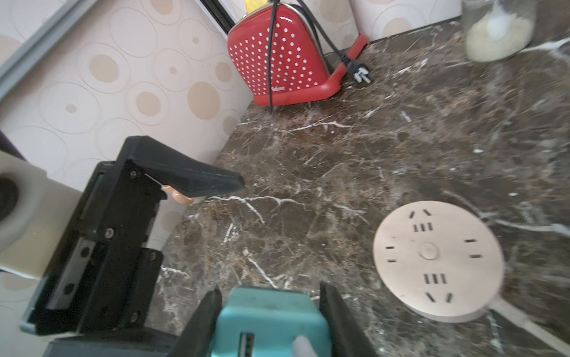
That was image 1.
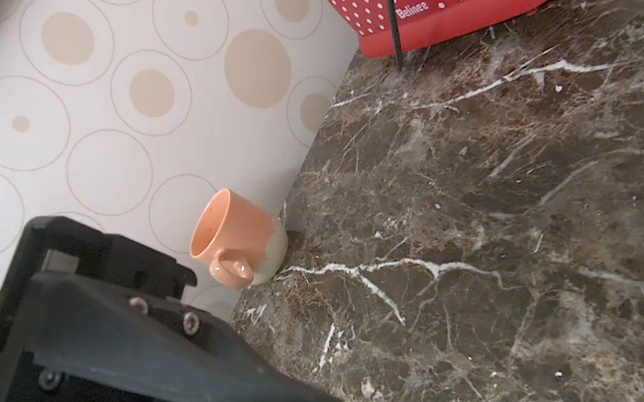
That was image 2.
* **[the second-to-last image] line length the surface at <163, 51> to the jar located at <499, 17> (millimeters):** 673
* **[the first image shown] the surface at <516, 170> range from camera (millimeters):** 244
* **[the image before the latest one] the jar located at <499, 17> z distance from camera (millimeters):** 276
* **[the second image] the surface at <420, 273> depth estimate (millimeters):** 385
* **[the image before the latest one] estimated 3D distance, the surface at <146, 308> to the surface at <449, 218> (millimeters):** 277
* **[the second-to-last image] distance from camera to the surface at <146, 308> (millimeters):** 166
